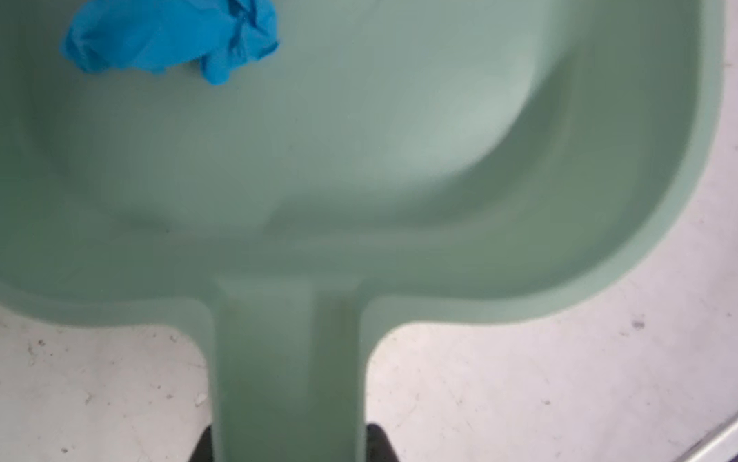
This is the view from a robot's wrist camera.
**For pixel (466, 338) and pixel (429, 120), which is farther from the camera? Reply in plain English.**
For pixel (466, 338) versus pixel (429, 120), the deeper object is pixel (466, 338).

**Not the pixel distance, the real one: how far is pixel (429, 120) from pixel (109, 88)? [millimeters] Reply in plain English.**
The straight-line distance between pixel (429, 120) and pixel (109, 88) is 72 mm.

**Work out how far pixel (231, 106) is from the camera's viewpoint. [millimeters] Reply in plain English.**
The depth at pixel (231, 106) is 101 mm.

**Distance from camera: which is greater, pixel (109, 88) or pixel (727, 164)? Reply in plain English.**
Comparing how far pixel (109, 88) and pixel (727, 164) are from the camera, the farther is pixel (727, 164).

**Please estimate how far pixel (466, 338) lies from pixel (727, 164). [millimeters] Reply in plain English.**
The 3D distance between pixel (466, 338) and pixel (727, 164) comes to 73 mm.

